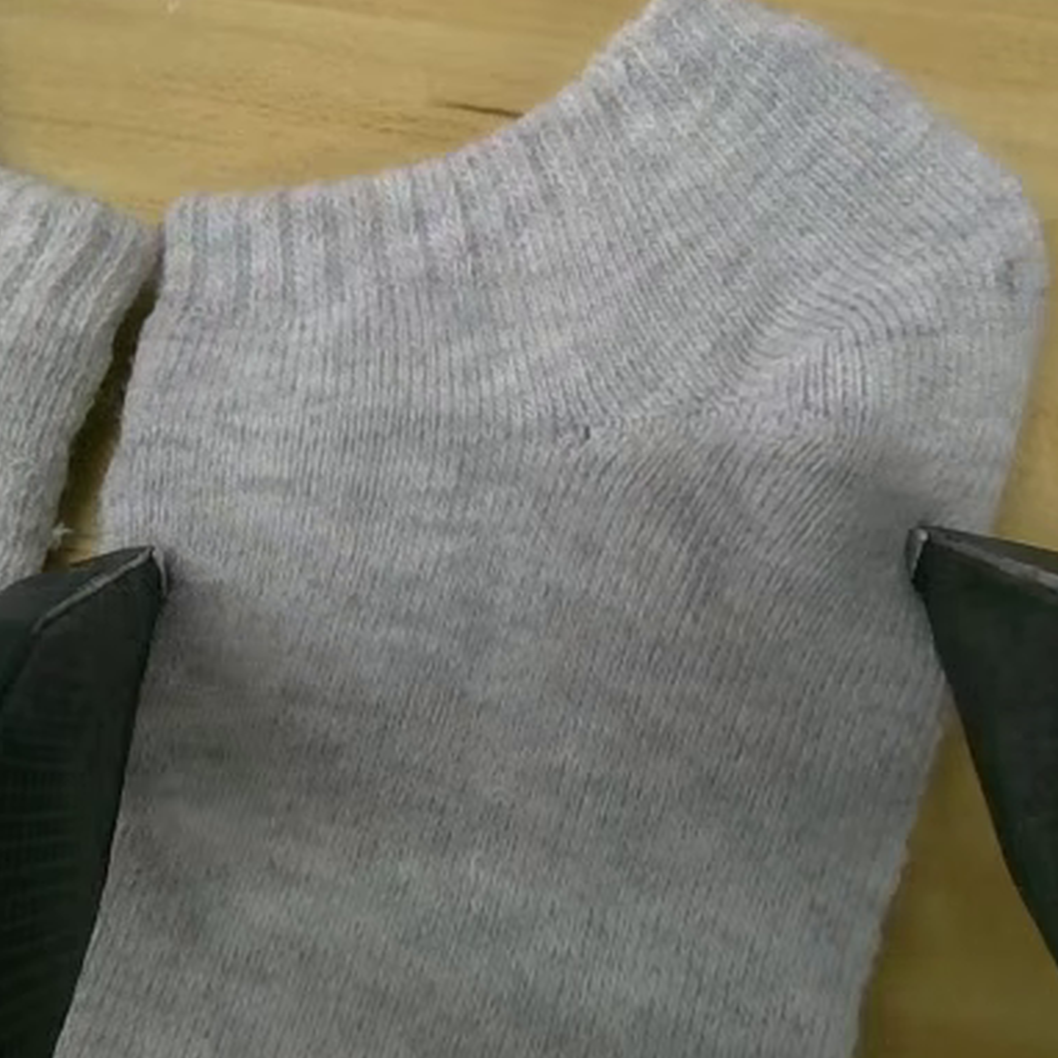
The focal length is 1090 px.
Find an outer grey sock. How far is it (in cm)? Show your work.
Pixel: (541, 441)
Opposite edges: (108, 523), (915, 607)
Span in the image = √((915 − 108)² + (607 − 523)²) = 811 px
Real span ≈ 7.4 cm
Distance from the camera = focal length × real span / span in the image = 1090 × 7.4 / 811 = 9.9 cm
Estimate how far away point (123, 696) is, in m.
0.084
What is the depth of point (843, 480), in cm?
9.6
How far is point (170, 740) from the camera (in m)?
0.095
